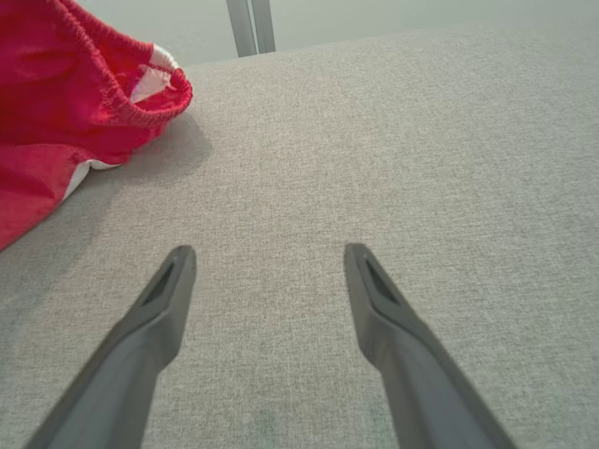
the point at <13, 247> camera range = 0.233m
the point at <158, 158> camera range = 0.282m
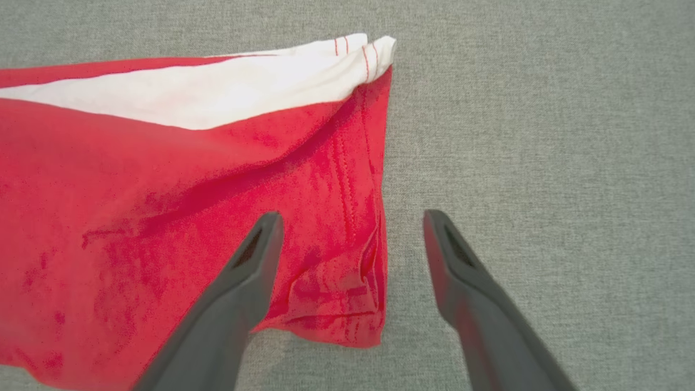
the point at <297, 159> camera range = 0.179m
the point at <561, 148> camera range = 0.194m
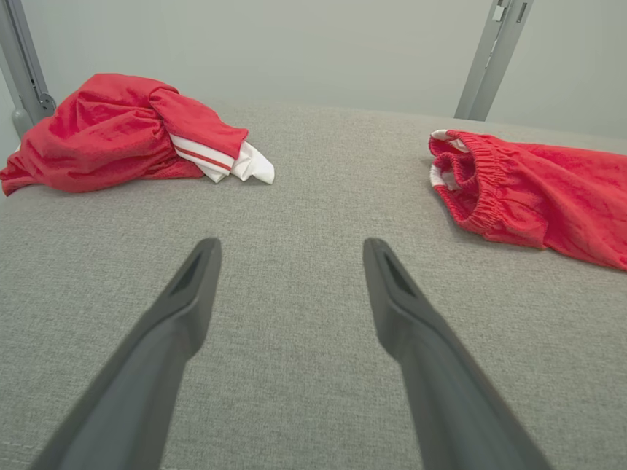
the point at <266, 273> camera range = 0.247m
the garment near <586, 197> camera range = 0.288m
